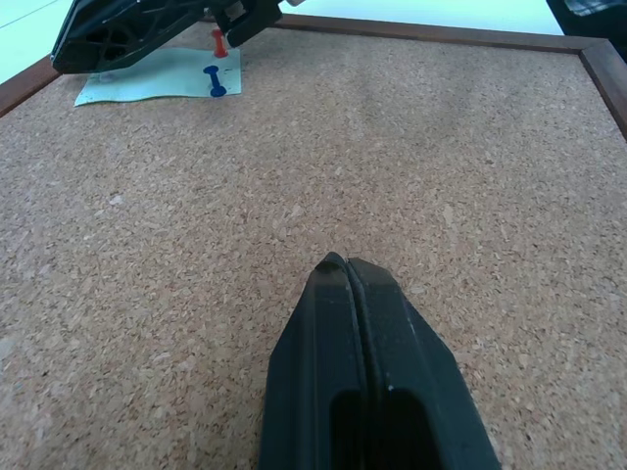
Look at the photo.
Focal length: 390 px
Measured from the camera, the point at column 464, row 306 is 10.2 cm away.
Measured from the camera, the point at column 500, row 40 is 21.4 cm away.
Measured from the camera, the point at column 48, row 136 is 15.5 cm away.
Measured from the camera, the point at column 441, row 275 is 10.9 cm away.
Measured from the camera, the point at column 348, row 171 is 13.9 cm away.
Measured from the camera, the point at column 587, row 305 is 10.3 cm away.
